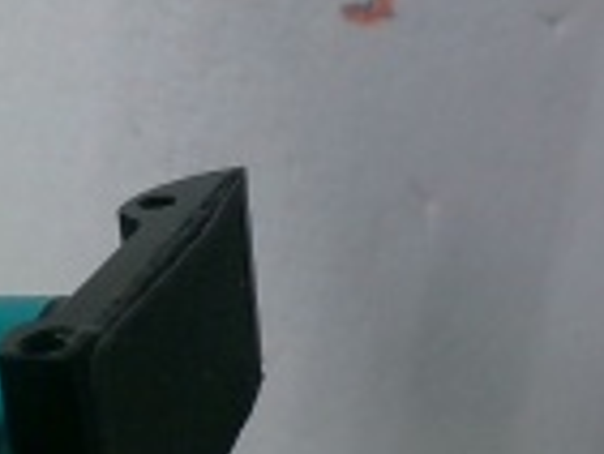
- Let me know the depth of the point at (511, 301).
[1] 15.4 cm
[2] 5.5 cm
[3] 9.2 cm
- 1
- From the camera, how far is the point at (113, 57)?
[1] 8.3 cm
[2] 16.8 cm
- 2
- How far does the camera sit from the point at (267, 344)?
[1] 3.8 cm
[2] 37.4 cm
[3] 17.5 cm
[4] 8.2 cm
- 3
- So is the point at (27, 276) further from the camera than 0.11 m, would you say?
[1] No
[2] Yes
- 2
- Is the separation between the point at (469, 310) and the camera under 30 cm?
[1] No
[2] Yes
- 2
